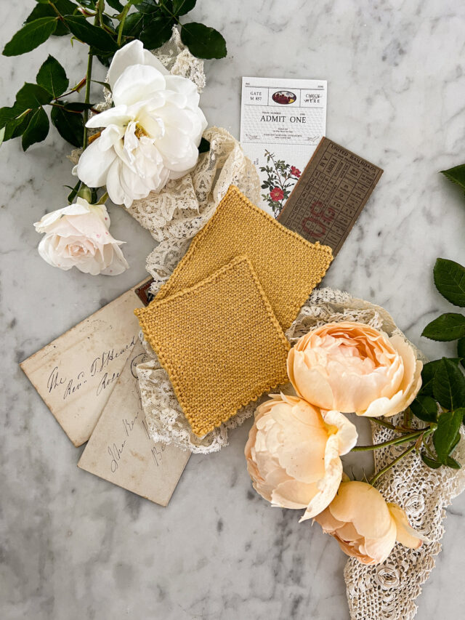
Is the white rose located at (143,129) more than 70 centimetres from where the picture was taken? no
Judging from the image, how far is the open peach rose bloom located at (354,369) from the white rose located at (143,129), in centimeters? They're about 22.9 centimetres apart.
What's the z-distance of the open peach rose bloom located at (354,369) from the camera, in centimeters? About 43.3 centimetres.
